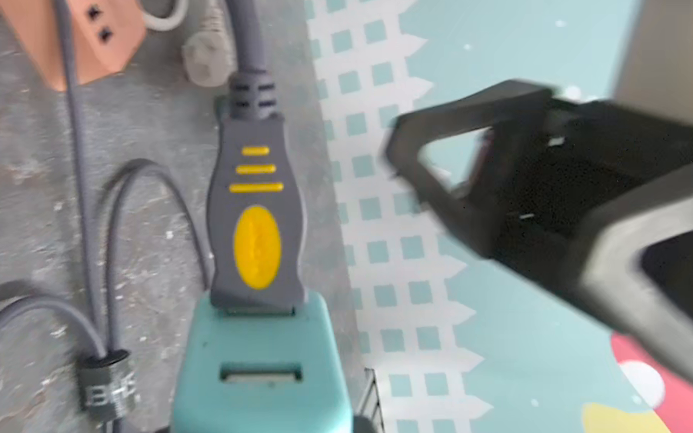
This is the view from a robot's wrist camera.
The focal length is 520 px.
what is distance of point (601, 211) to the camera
Maybe 14 cm.
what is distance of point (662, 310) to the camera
Maybe 15 cm.
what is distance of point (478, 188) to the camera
Maybe 21 cm.
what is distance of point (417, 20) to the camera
Maybe 75 cm.
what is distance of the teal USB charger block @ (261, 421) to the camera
Maybe 7 cm.
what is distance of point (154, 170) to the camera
Maybe 27 cm.
